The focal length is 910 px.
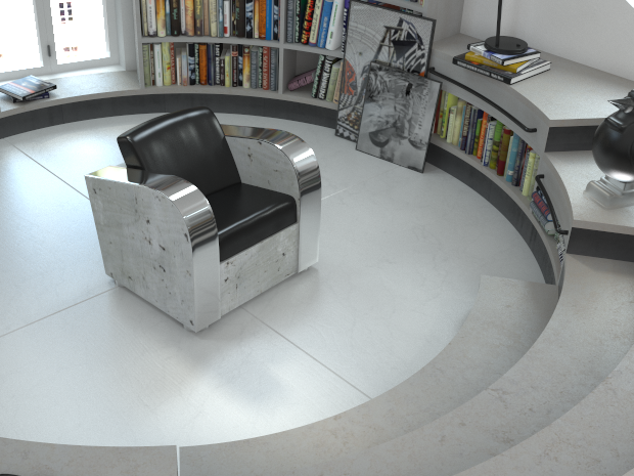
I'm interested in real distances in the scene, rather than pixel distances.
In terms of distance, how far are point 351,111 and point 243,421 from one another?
105 inches

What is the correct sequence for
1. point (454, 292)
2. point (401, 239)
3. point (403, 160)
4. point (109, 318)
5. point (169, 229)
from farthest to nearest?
1. point (403, 160)
2. point (401, 239)
3. point (454, 292)
4. point (109, 318)
5. point (169, 229)

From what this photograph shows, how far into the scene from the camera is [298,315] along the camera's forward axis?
416cm

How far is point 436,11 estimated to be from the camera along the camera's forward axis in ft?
17.2

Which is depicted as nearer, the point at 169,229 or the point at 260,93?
the point at 169,229

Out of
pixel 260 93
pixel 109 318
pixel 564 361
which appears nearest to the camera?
pixel 564 361

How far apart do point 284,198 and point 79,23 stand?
29.7m

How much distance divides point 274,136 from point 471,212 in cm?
137

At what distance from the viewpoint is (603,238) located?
399 centimetres

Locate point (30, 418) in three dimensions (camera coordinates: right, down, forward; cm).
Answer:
(-113, 71, 350)

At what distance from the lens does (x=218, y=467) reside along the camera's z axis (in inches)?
122

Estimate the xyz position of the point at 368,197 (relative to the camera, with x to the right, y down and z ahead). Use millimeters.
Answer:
(291, -230, 5151)

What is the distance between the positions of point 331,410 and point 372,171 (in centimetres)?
212

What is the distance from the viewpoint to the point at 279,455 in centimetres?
316

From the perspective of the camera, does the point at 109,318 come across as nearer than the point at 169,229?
No

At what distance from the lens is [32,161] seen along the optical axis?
535cm

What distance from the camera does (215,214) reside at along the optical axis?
4082 mm

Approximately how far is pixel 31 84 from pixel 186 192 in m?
2.49

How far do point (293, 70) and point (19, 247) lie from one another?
2.37 metres

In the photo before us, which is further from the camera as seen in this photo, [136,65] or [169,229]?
[136,65]

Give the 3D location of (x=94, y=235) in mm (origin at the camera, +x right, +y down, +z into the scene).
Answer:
(-1155, -11, 4668)

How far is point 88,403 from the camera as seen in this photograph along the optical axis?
3.58 meters

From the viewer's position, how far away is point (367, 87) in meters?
5.50
